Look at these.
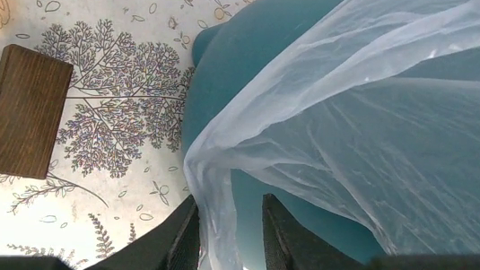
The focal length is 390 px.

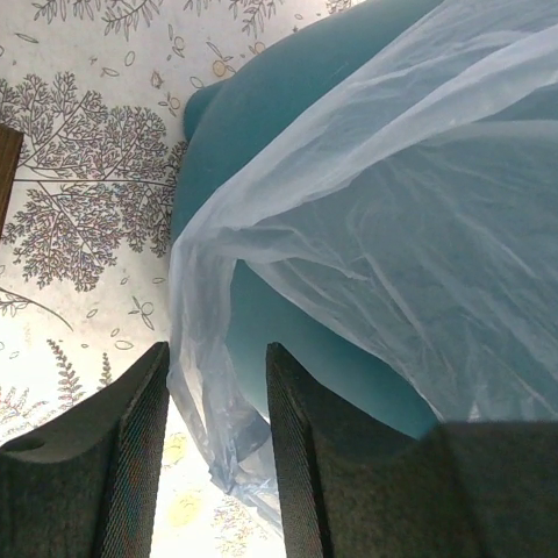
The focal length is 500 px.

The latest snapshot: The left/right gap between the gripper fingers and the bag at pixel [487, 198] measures 63 mm right.
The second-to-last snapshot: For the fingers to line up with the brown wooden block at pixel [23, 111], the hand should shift 99 mm left.
